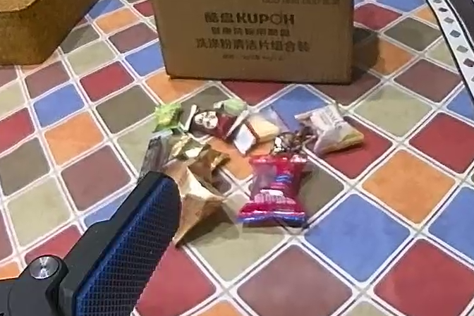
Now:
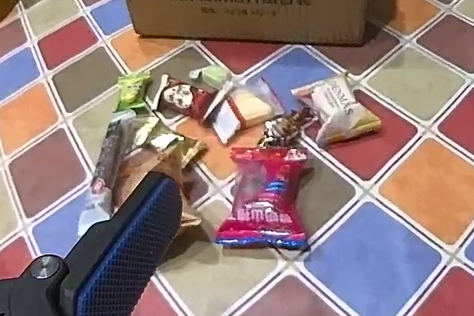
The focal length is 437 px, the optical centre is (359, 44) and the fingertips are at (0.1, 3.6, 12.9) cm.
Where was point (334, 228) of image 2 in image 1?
[327, 212]
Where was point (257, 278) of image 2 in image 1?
[268, 248]
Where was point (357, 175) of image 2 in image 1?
[345, 175]
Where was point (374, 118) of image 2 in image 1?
[359, 133]
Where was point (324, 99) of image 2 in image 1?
[320, 120]
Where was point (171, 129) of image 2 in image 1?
[201, 144]
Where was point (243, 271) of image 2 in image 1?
[257, 243]
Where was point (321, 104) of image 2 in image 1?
[318, 123]
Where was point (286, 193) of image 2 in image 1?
[291, 185]
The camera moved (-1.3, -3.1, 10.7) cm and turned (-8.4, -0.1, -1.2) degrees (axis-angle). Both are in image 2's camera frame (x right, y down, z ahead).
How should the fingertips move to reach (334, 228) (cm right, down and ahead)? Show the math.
Match in image 1: (327, 212)
Lens distortion: large, but it has little effect on this depth
Without the rotation = (327, 212) rotated by (8.4, 0.1, 1.2) degrees = (326, 141)
Shift in y = 141 - 228 = -87 px
Pixels from centre = 141 - 44 = 97 px
Depth = (focal length · move down - pixels from centre · move ahead) / shift = (437 · (-3.1) - 97 · 10.7) / (-87) = (-1354.7 - 1037.9) / (-87) = -2392.6 / (-87) = 27.5 cm
Right of the camera ≈ -1.7 cm
Down from the camera ≈ 12.3 cm
From the fingertips = (right, down, depth) - fingertips = (-1.7, 12.3, 27.5) - (0.1, 3.6, 12.9) = (-1.8, 8.7, 14.6) cm
Would the fingertips close on that exact spot? no
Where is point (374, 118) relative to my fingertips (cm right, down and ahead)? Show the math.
Match in image 1: (359, 133)
Lens distortion: small
Without the rotation = (359, 133) rotated by (8.4, 0.1, 1.2) degrees = (359, 68)
Shift in y = 68 - 118 = -50 px
Pixels from centre = 68 - 44 = 24 px
Depth = (focal length · move down - pixels from centre · move ahead) / shift = (437 · (-3.1) - 24 · 10.7) / (-50) = (-1354.7 - 256.8) / (-50) = -1611.5 / (-50) = 32.2 cm
Right of the camera = (x - centre x) · depth / focal length = (374 - 359) · 32.2 / 437 = 1.1 cm
Down from the camera = (y - centre y) · depth / focal length = (118 - 44) · 32.2 / 437 = 5.5 cm
From the fingertips = (right, down, depth) - fingertips = (1.1, 5.5, 32.2) - (0.1, 3.6, 12.9) = (1.0, 1.9, 19.3) cm
Would the fingertips close on that exact spot? no
